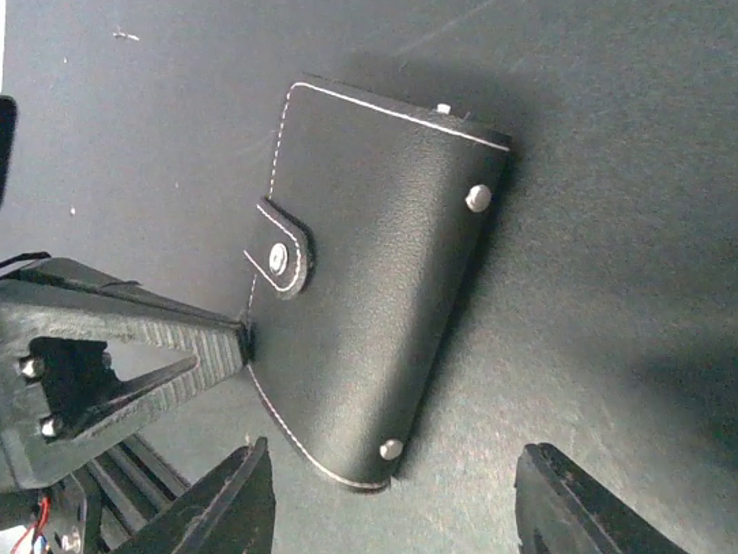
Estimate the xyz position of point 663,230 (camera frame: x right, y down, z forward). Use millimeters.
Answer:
(61, -10, 109)

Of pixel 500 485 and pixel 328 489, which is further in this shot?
pixel 328 489

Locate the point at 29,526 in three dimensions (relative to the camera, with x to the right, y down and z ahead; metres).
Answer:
(-0.240, 0.176, 0.373)

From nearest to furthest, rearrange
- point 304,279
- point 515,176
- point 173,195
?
1. point 515,176
2. point 304,279
3. point 173,195

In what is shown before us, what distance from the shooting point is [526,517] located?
89mm

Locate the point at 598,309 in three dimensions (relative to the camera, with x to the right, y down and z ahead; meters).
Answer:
(0.051, 0.007, 0.118)

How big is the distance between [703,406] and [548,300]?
39mm

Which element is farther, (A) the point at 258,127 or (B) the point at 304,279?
(A) the point at 258,127

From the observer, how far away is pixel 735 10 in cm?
10.1

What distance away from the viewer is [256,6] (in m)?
0.217

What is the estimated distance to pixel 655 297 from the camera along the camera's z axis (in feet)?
0.359

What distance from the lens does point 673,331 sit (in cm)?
10.7

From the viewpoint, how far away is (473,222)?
0.128m

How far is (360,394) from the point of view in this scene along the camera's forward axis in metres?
0.144

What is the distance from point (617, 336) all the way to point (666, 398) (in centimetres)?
1.6

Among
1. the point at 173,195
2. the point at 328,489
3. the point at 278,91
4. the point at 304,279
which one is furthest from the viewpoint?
the point at 173,195

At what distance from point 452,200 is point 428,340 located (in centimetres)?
3.7

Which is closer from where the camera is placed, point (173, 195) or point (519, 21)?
point (519, 21)

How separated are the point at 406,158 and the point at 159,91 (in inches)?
8.07

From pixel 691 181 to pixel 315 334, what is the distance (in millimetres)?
101

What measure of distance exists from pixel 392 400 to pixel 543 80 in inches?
3.51

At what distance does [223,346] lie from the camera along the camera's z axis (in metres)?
0.176

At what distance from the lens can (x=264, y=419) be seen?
0.208 metres
